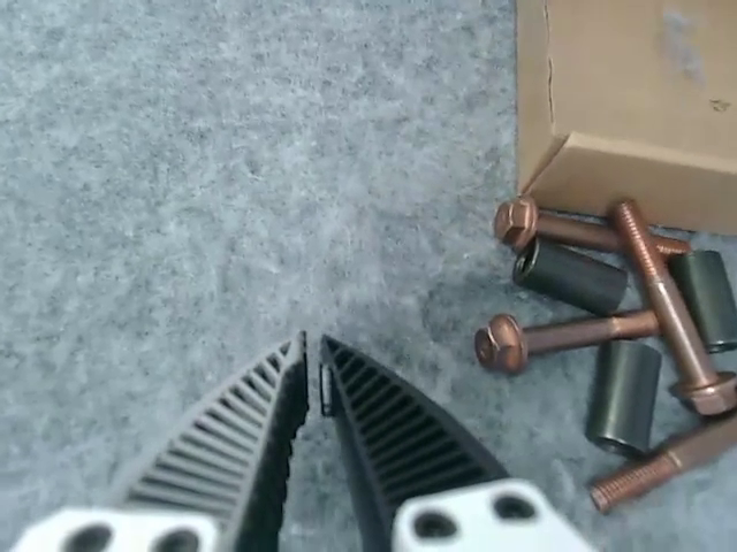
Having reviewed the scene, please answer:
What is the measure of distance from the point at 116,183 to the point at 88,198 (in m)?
0.011

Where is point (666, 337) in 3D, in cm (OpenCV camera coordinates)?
(9.7, 1.9, 17.0)

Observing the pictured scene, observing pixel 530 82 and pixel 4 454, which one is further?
pixel 530 82

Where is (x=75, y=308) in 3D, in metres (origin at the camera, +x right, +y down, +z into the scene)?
(-0.093, 0.009, 0.167)

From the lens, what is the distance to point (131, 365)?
0.532 feet

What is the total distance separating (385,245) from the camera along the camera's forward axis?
18.2cm

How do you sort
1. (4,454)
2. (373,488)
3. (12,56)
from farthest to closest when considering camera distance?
(12,56)
(4,454)
(373,488)

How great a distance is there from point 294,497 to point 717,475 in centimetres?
13.0

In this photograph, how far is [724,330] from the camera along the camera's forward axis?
0.166 metres

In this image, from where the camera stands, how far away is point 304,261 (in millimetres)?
178

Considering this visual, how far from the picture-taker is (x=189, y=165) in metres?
0.187

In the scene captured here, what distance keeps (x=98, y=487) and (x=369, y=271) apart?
0.103 metres

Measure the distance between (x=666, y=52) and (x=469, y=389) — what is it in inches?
6.29

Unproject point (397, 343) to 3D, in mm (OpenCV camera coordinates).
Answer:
(10, 21, 170)

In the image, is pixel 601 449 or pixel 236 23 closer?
pixel 601 449

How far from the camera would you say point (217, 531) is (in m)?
0.070

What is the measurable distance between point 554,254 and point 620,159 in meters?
0.036

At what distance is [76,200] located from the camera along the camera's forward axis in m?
0.180

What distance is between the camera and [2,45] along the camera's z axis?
7.86 inches

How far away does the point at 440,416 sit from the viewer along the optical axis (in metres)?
0.097

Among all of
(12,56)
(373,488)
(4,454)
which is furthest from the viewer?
(12,56)

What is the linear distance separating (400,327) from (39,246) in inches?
4.84
